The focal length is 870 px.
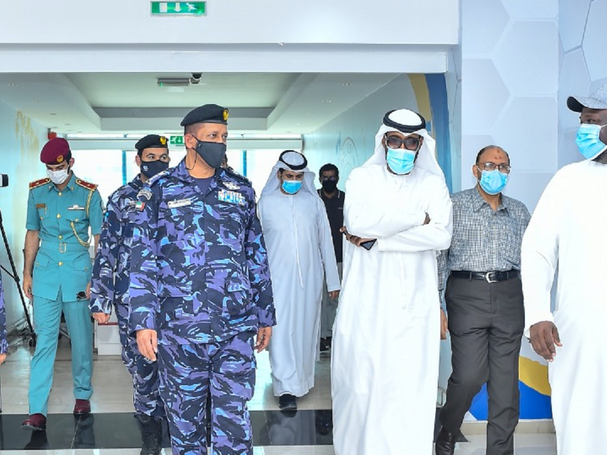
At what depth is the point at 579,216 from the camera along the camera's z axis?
3108 millimetres

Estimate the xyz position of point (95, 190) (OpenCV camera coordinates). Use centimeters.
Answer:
(-133, -24, 556)

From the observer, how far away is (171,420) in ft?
11.3

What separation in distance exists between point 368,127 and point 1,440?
19.5 ft

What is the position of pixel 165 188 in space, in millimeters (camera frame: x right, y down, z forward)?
(-539, -153, 3407)

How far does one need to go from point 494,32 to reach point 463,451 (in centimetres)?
256

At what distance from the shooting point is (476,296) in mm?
4291

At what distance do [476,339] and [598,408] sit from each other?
1.30 m

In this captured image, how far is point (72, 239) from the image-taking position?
540 centimetres

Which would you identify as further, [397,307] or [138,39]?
[138,39]

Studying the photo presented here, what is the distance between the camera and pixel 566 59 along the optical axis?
17.6ft

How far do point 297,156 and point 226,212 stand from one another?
2.49m

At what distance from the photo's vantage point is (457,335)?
14.3ft

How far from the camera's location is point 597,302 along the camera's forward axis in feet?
9.93

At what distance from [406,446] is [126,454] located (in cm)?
182

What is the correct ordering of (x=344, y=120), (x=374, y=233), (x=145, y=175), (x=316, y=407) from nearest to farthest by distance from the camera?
(x=374, y=233), (x=145, y=175), (x=316, y=407), (x=344, y=120)

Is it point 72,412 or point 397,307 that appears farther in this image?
point 72,412

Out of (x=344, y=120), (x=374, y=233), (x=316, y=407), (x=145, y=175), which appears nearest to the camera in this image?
(x=374, y=233)

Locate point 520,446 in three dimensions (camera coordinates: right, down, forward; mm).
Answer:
(1257, 1271, 5039)

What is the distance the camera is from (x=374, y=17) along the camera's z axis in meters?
5.59

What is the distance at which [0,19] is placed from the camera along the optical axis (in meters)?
5.39

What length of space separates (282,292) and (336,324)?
79.5 inches

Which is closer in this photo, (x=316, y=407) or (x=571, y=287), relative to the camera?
(x=571, y=287)
